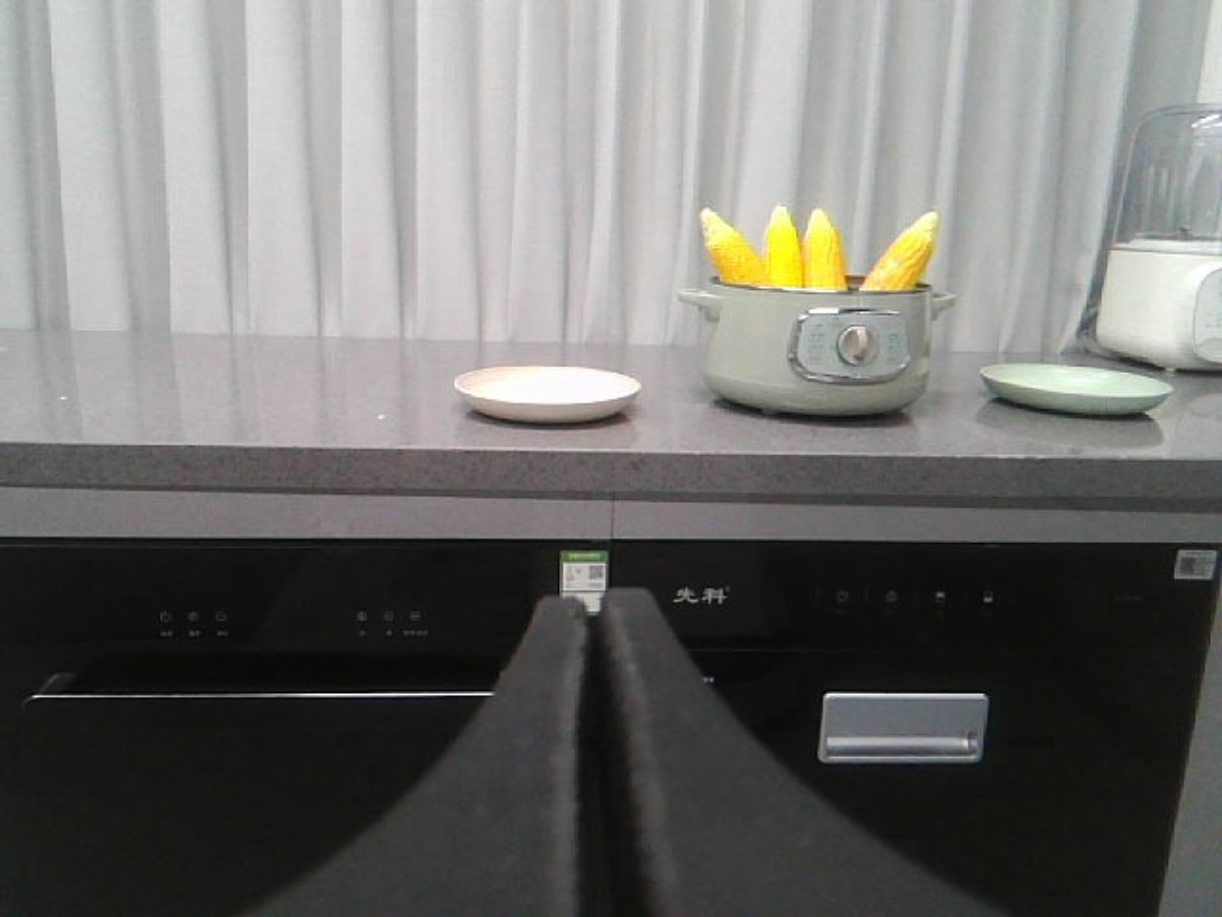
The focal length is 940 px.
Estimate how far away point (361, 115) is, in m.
1.361
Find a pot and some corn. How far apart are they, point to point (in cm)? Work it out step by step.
Pot: at (787, 352), depth ≈ 93.6 cm
Corn: at (902, 266), depth ≈ 101.5 cm
Offset in the image plane ≈ 16.8 cm
Depth offset = 101.5 - 93.6 = 7.9 cm
Distance = √(offset in the image plane² + depth offset²) = √(16.8² + 7.9²) = 18.6 cm
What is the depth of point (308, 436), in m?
0.859
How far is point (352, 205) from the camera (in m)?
1.391
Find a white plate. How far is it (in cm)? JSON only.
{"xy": [1079, 390], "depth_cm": 110.9}
